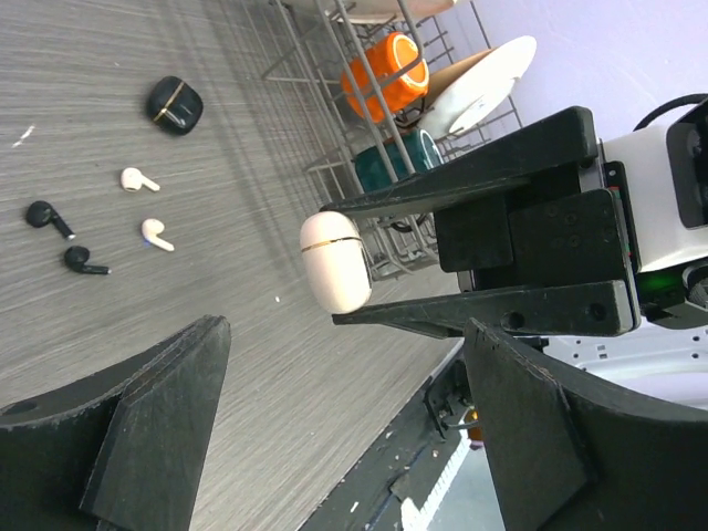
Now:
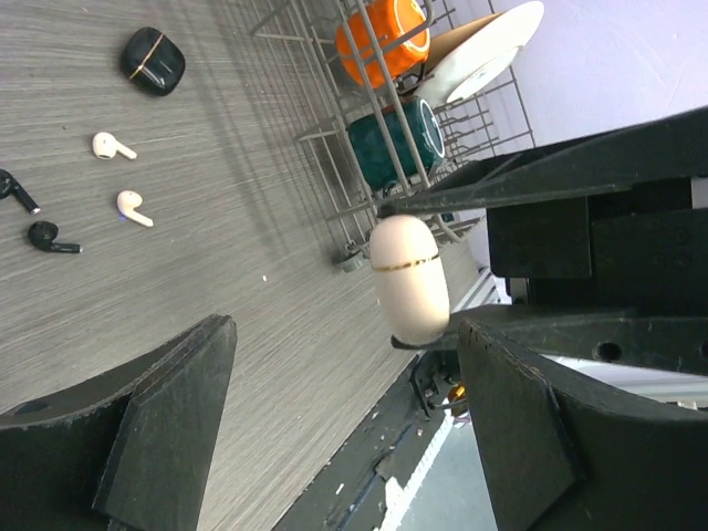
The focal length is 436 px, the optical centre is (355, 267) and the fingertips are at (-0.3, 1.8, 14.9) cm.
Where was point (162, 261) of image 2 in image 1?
[181, 283]
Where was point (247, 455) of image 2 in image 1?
[261, 468]
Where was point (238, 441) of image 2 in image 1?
[253, 455]
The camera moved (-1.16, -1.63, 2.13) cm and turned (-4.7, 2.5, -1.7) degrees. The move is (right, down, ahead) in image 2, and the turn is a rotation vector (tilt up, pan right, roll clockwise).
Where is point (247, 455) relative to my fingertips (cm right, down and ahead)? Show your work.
Same point in image 1: (261, 468)
Lens distortion: small
Without the rotation = (261, 468) rotated by (4.7, -2.5, 1.7) degrees = (239, 425)
Parallax in y = 425 - 455 = -30 px
Pixels from centre = 425 - 267 = 158 px
Depth = (focal length · move down - pixels from centre · move ahead) / parallax = (436 · (-1.63) - 158 · 2.13) / (-30) = (-710.68 - 336.54) / (-30) = -1047.22 / (-30) = 34.9 cm
Right of the camera = (x - centre x) · depth / focal length = (247 - 355) · 34.9 / 436 = -8.6 cm
Down from the camera = (y - centre y) · depth / focal length = (455 - 267) · 34.9 / 436 = 15.0 cm
From the fingertips = (right, down, depth) - fingertips = (-8.6, 15.0, 34.9) - (-0.3, 1.8, 14.9) = (-8.3, 13.2, 20.0) cm
Between the fingers? no
